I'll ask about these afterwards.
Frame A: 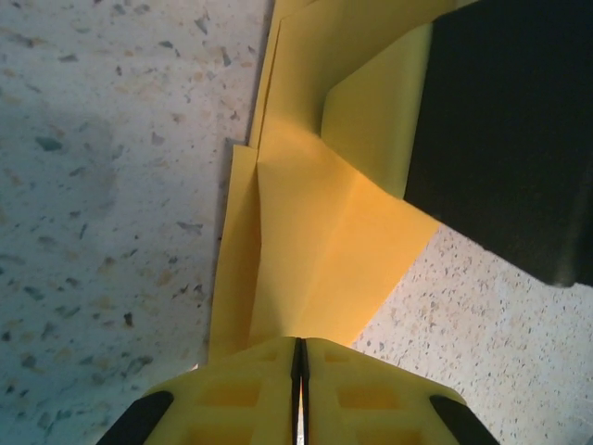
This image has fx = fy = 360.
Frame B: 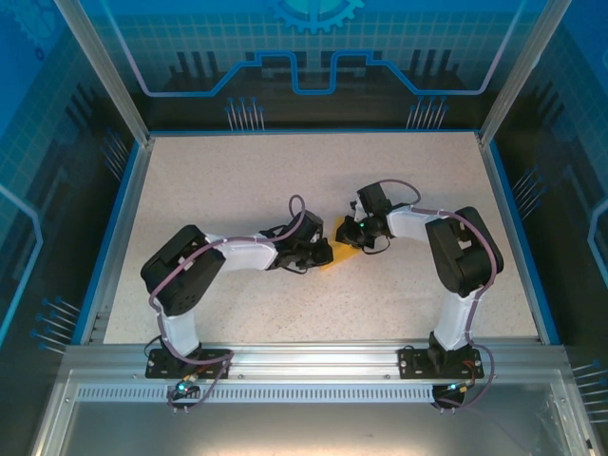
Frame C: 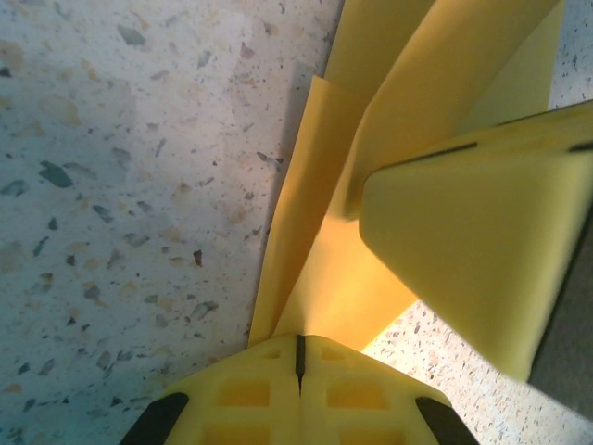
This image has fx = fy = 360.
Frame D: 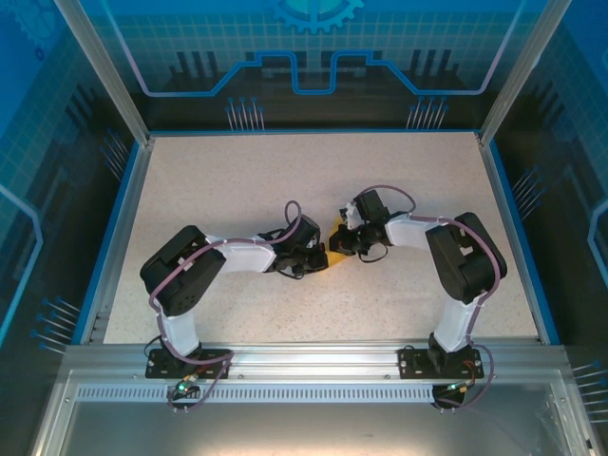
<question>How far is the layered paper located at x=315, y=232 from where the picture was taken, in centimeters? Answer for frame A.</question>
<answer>11.2 cm</answer>
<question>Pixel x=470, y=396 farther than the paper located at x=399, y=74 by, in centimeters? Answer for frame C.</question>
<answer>7.2 cm</answer>
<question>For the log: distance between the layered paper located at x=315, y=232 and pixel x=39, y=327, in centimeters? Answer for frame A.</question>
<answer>7.3 cm</answer>
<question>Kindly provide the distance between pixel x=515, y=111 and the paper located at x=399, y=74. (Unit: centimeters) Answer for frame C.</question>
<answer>6.8 cm</answer>
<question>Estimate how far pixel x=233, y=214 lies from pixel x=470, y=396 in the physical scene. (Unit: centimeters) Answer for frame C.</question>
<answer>14.7 cm</answer>
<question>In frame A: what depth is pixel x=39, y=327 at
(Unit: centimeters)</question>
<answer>7.5 cm</answer>
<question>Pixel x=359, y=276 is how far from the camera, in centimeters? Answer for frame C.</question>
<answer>10.0 cm</answer>
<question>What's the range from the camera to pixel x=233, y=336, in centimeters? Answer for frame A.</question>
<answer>10.1 cm</answer>
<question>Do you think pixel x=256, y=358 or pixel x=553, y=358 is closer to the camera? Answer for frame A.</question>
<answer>pixel x=256, y=358</answer>
